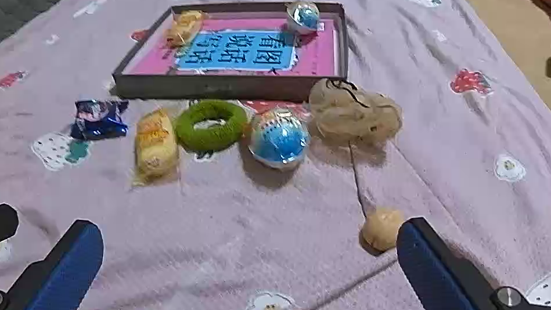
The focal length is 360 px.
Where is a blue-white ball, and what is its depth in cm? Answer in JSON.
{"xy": [279, 140], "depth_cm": 29.2}
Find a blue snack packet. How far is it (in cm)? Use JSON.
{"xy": [100, 118], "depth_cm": 38.1}
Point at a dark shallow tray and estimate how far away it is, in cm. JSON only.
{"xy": [221, 85], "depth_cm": 42.8}
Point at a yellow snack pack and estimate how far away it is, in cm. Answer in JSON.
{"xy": [155, 146], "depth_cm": 32.9}
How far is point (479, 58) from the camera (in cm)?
45.1
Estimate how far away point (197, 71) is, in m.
0.487
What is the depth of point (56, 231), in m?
0.275
